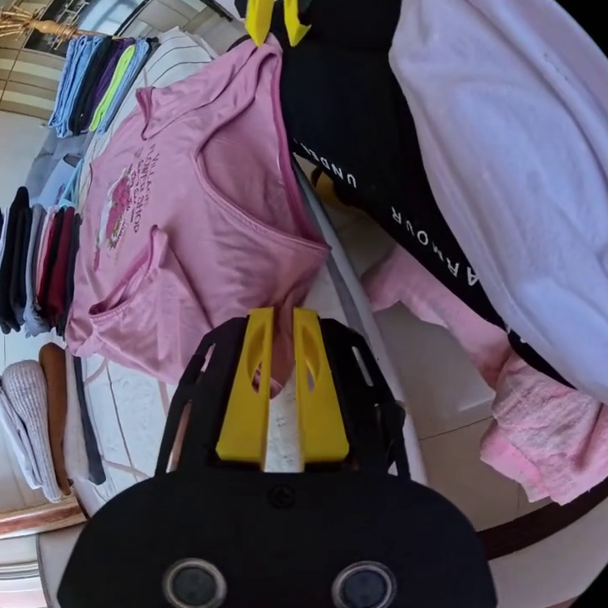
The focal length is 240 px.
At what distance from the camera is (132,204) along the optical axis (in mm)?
265

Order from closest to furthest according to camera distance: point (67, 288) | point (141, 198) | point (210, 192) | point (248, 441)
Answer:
point (248, 441) < point (210, 192) < point (141, 198) < point (67, 288)

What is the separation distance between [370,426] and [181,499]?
5.8 centimetres

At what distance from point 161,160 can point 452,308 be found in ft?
1.388

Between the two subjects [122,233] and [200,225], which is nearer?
[200,225]

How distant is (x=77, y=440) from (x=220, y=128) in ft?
2.363

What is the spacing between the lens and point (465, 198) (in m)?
0.107

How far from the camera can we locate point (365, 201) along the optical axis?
0.222 metres

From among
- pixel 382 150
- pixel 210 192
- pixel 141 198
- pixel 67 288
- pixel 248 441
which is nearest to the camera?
pixel 248 441

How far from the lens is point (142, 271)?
0.227m

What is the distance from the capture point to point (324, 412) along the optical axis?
2.84 inches

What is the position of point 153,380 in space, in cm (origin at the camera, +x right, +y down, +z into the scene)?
(-15.9, 8.1, 21.3)

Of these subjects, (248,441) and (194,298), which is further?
(194,298)

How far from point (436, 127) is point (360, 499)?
163 mm

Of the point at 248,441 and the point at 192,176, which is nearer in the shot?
the point at 248,441

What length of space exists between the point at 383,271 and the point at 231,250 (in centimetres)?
24.7

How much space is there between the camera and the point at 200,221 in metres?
0.199

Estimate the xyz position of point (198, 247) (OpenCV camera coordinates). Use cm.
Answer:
(-9.3, -5.2, 19.6)

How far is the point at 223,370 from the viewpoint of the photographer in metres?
0.082

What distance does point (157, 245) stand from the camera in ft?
0.667

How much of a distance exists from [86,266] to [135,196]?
25.5 cm

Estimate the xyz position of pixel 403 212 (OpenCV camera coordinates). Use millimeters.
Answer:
(82, -74, 180)

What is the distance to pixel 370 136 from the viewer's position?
16.5 cm
